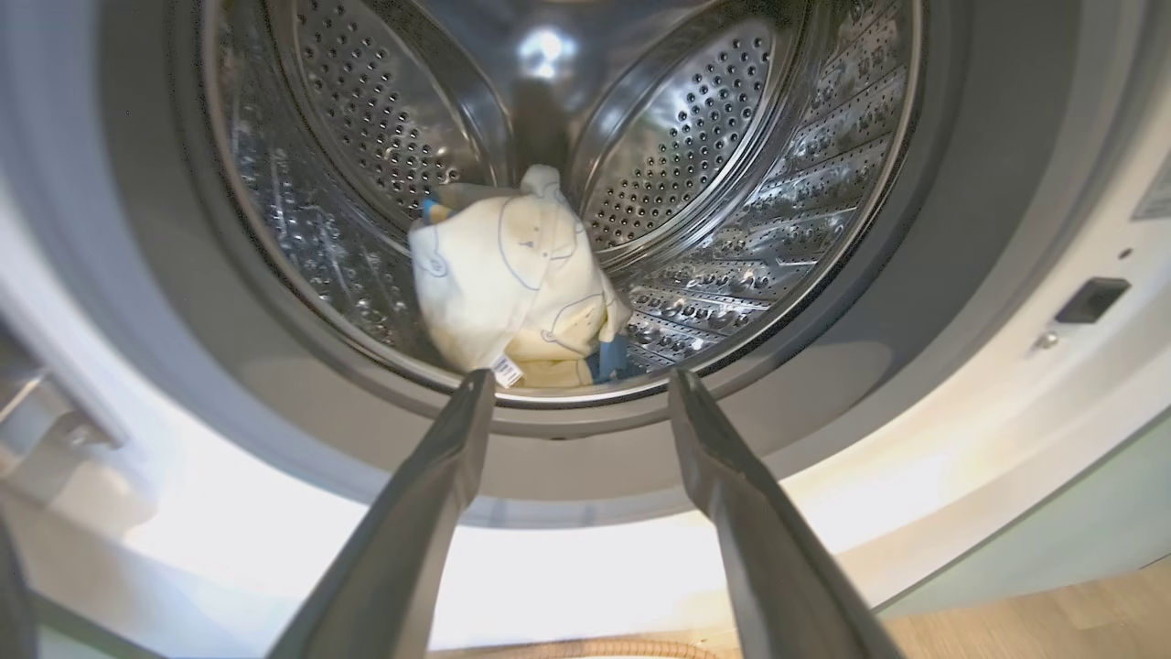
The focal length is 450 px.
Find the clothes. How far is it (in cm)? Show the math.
Location: (513, 283)
Endpoints: (432, 340), (596, 258)
Size in pixels = sqrt((596 - 432)**2 + (340 - 258)**2) = 183 px
True size ~ 12.9 cm
Depth = focal length * true size / size in pixels = 450 * 12.9 / 183 = 31.7 cm
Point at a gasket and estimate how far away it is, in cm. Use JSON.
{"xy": [961, 230], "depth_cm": 16.4}
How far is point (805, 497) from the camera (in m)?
0.26
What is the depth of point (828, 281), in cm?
23.4
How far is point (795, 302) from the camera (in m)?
0.25
